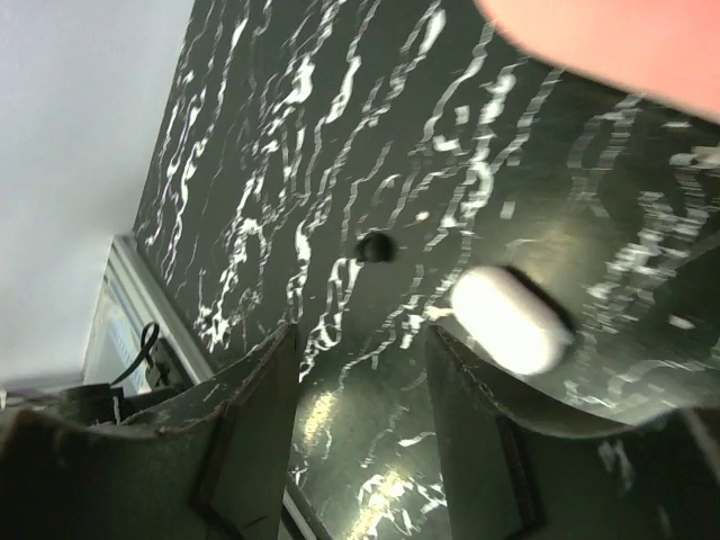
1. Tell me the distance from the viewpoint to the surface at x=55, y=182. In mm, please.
559 millimeters
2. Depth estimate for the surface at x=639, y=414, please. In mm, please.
213 millimeters
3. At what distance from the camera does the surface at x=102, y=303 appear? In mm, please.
682 millimeters
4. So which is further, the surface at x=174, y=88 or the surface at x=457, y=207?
the surface at x=174, y=88
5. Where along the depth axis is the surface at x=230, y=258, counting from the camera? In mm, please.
451 millimeters
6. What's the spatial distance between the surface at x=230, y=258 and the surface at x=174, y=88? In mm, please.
243 millimeters
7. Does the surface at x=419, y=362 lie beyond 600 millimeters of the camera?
nope
